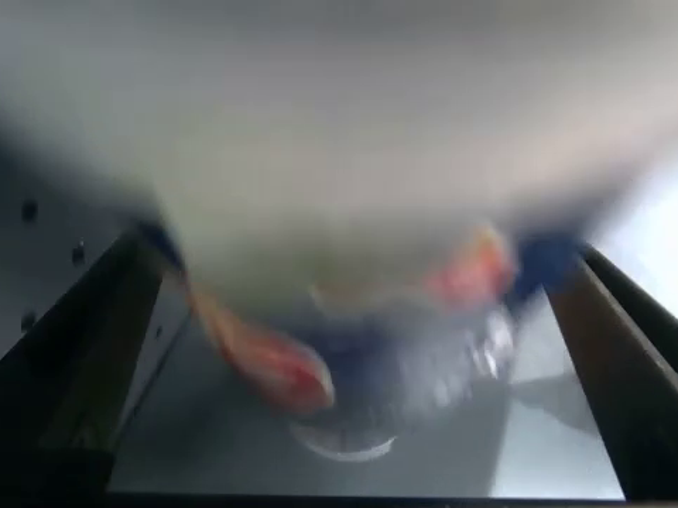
- Point (x=588, y=318) — depth? Answer in cm. Digits only.
= 10.2
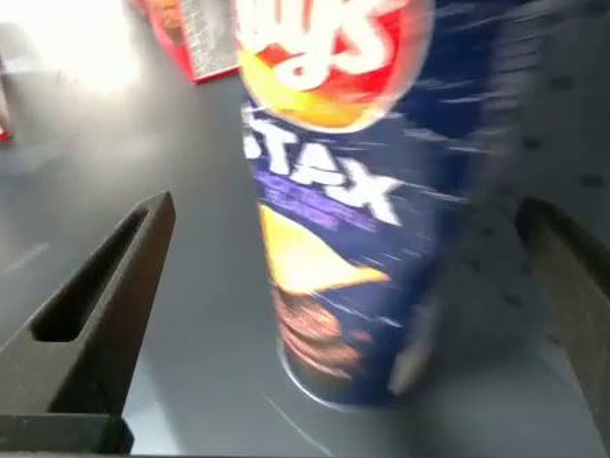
- Point (x=218, y=179) — depth? Answer in cm. Digits only.
= 31.5
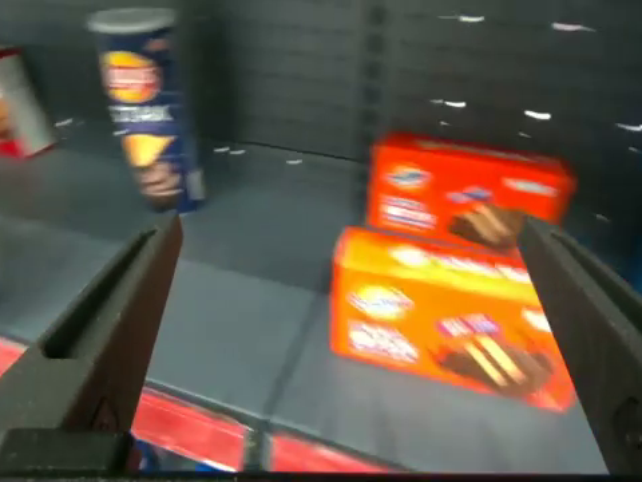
- Point (x=110, y=315) — depth? Answer in cm. Digits only.
= 8.8
